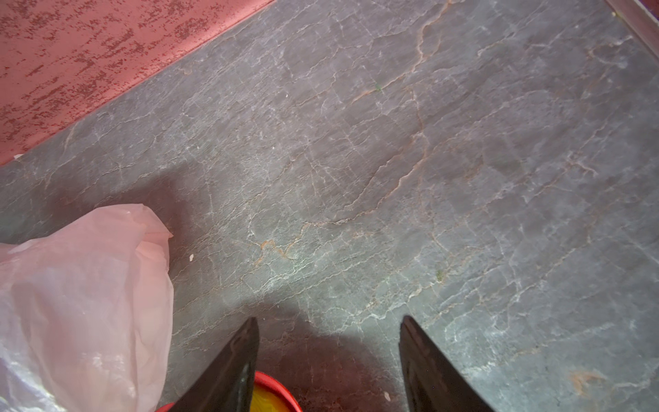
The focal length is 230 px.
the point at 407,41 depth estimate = 9.6 inches
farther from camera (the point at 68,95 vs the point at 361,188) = The point at 68,95
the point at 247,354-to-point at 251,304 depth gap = 5.8 inches
